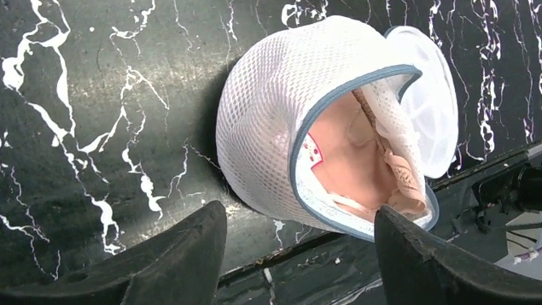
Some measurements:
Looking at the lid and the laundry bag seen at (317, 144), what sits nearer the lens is the laundry bag.
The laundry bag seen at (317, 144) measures 152 mm across.
